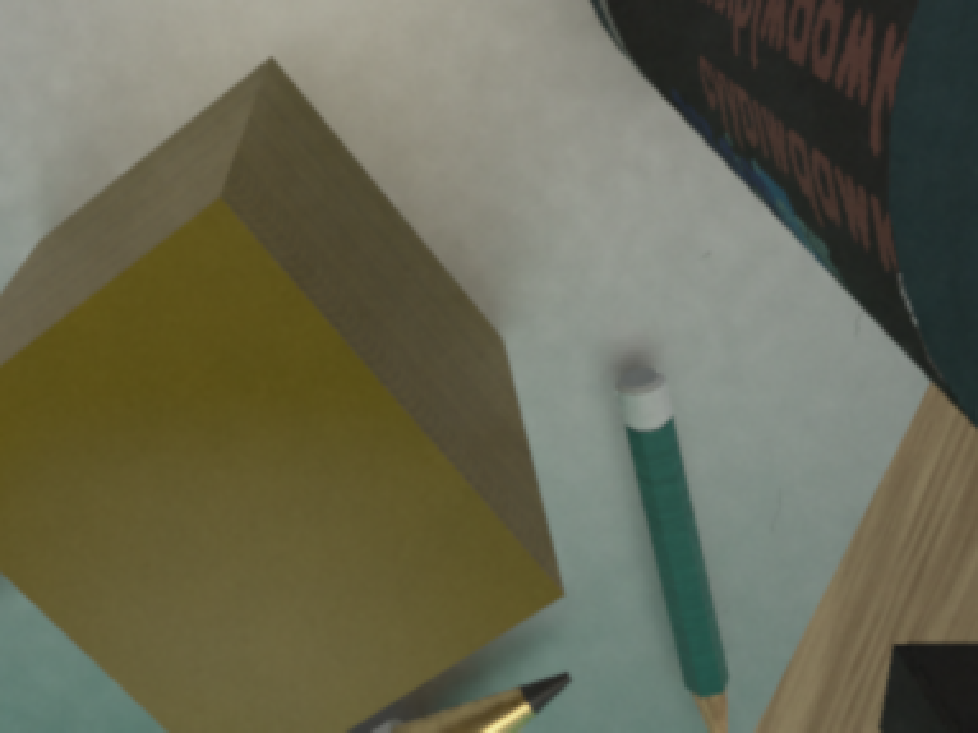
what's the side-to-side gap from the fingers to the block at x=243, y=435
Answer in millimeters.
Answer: Close to 15 mm to the left.
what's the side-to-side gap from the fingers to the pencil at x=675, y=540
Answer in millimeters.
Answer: Close to 54 mm to the right.
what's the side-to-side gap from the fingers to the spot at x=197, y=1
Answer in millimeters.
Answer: Close to 28 mm to the left.
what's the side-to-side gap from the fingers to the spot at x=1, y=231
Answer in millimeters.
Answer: Close to 63 mm to the left.
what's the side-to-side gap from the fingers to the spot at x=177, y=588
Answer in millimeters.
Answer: Close to 24 mm to the left.
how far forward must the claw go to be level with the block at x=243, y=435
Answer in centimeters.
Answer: The block at x=243, y=435: 1.8 cm.
